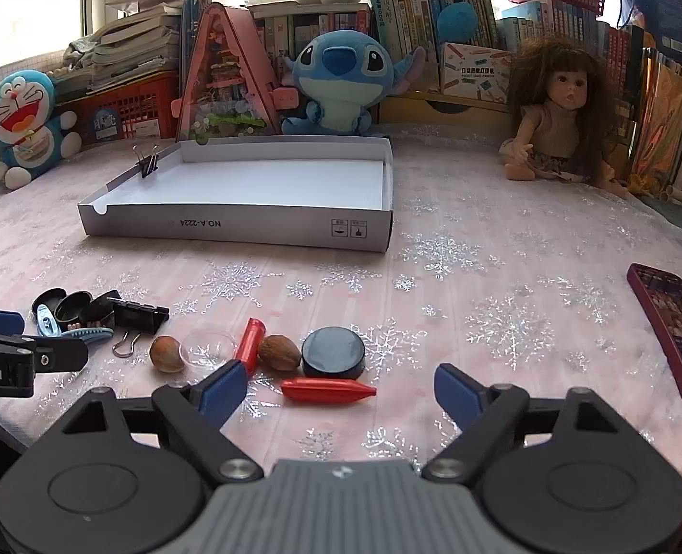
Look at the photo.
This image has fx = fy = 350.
the shallow white cardboard tray at 233,224 depth estimate: 10.6 inches
the red plastic capsule at 329,391 camera distance: 6.4 inches
camera-to-surface at 525,158 distance: 16.2 inches
the red plastic capsule at 329,391 to the shallow white cardboard tray at 233,224 dist: 6.4 inches
Distance (the surface at 351,333, the surface at 159,352): 4.1 inches
